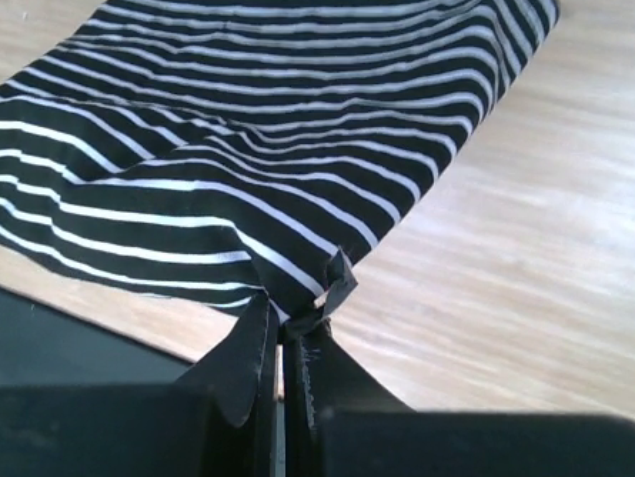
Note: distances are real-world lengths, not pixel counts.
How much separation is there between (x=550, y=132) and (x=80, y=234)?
199 mm

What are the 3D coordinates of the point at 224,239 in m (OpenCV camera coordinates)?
(-0.024, 0.000, 0.145)

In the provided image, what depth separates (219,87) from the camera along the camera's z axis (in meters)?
0.213

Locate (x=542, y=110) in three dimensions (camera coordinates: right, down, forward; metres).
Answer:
(0.098, -0.056, 0.247)

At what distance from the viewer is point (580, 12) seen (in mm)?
229

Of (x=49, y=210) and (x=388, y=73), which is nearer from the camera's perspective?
(x=49, y=210)

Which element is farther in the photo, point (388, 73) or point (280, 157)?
point (388, 73)

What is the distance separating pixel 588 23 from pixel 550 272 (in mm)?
112

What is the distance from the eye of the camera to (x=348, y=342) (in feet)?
1.065

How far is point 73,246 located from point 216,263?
0.163 feet

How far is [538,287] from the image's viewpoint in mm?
277

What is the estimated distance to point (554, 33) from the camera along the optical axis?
234 millimetres

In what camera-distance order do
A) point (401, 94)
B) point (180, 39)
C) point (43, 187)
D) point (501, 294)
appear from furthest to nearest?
point (501, 294), point (180, 39), point (401, 94), point (43, 187)

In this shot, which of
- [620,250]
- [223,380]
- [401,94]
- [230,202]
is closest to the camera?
[223,380]

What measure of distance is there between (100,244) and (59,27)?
20.9cm

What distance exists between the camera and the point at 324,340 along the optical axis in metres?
0.104

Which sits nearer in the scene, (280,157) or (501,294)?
(280,157)

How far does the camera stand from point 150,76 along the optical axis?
21.6 centimetres

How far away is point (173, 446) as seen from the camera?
0.107ft

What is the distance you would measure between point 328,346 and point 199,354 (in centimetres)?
28.4

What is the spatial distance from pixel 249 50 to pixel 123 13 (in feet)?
0.224

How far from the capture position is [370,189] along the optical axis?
0.160 meters

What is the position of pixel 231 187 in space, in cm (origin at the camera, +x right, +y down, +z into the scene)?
(-2.3, -1.4, 14.9)
